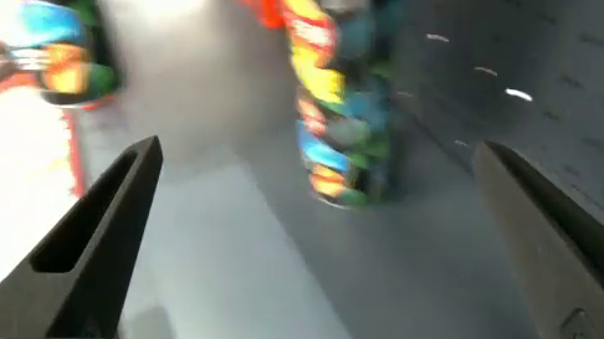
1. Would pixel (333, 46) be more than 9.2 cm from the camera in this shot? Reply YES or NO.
YES
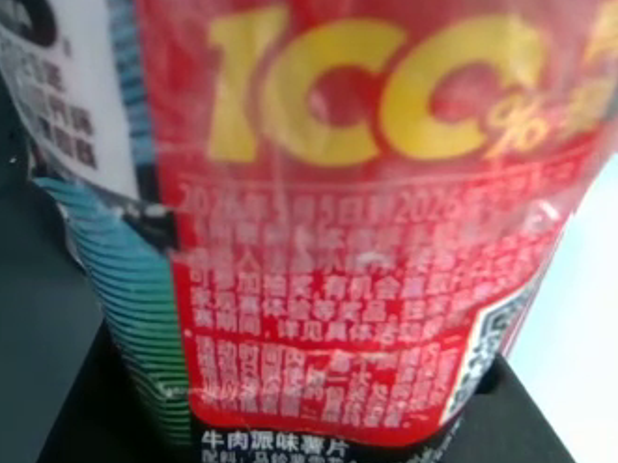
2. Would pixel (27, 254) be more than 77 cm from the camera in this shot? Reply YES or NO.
NO
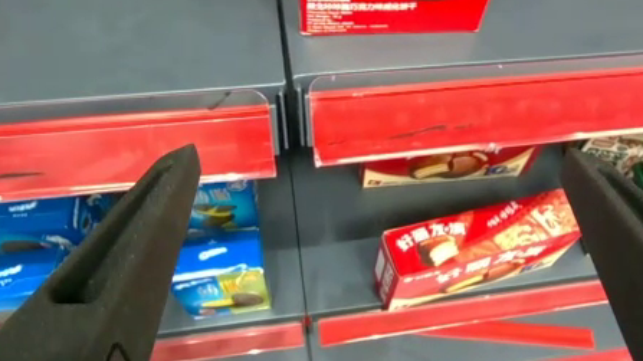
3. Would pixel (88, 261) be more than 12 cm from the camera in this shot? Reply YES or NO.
NO
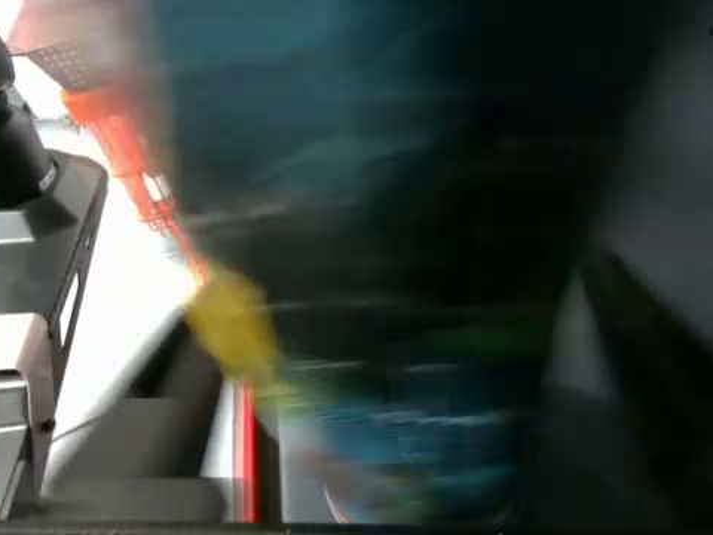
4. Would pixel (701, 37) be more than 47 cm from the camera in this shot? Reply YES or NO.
NO
